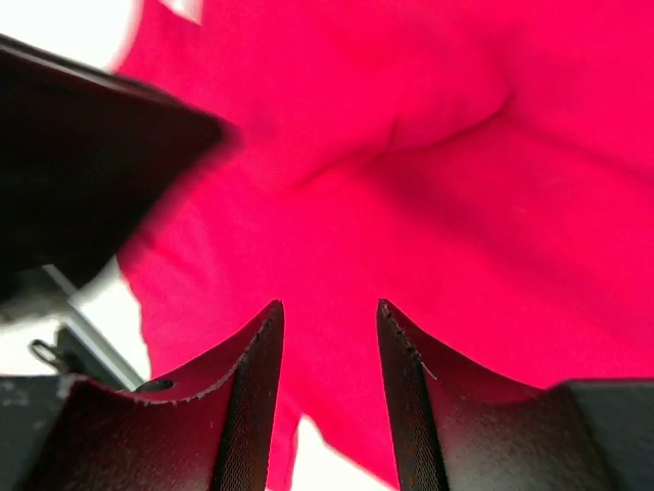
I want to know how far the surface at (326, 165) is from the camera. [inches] About 8.6 in.
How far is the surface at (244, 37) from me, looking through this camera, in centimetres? 22.0 cm or so.
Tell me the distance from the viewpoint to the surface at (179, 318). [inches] Somewhere near 13.3 in.
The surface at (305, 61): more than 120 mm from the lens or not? yep
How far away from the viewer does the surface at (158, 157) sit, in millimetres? Maybe 134 mm.
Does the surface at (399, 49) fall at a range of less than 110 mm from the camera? nope
